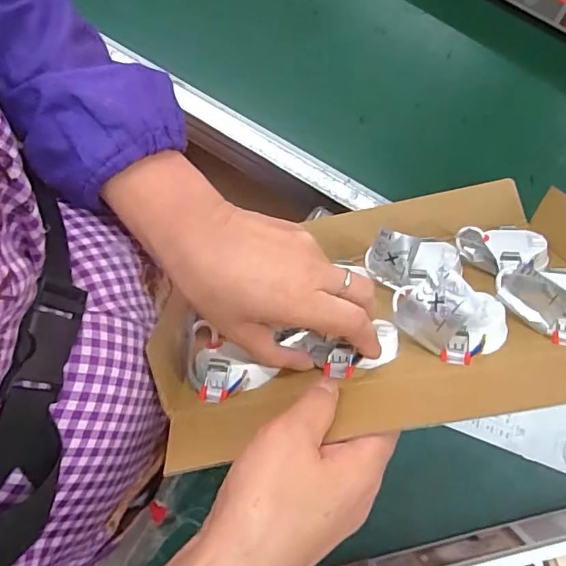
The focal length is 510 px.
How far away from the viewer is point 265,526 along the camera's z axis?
0.757 ft

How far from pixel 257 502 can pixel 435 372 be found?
145 mm

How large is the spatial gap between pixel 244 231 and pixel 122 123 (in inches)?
3.56

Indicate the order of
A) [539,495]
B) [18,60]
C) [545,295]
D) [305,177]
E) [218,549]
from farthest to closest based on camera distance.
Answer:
[305,177] > [539,495] > [545,295] > [18,60] > [218,549]

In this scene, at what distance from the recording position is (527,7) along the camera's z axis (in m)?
0.50

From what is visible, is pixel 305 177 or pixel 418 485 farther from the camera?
pixel 305 177

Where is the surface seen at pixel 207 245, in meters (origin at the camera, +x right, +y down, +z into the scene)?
(-0.041, -0.022, 0.288)

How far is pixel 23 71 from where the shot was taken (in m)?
0.29

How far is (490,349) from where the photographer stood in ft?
1.09

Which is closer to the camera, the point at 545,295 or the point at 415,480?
the point at 545,295

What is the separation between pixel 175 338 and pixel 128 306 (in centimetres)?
6.4

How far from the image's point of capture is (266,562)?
230mm

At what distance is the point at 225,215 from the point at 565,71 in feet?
1.51

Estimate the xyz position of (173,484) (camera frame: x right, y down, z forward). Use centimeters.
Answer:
(-8.8, 16.5, 47.2)

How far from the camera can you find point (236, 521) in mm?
230

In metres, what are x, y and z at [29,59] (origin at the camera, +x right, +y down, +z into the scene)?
(-0.140, -0.126, 0.285)

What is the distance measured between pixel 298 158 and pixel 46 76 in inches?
10.58

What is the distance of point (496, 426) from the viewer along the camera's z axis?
0.45m

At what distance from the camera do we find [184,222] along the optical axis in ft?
0.96

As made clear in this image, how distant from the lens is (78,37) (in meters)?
0.29

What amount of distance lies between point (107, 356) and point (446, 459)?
29.8cm

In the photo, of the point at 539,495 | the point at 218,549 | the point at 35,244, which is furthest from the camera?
the point at 539,495

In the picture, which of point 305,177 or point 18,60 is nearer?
point 18,60
